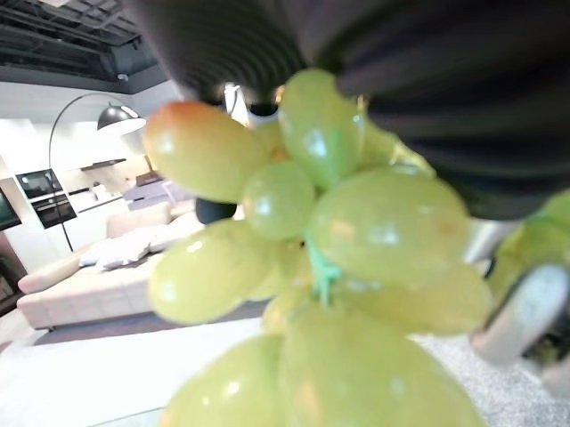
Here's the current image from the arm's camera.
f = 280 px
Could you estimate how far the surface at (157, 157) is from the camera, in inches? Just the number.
2.7

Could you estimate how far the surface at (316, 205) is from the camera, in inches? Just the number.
2.8

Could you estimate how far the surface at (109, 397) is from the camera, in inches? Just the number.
52.6

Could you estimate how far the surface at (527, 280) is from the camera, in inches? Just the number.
5.2

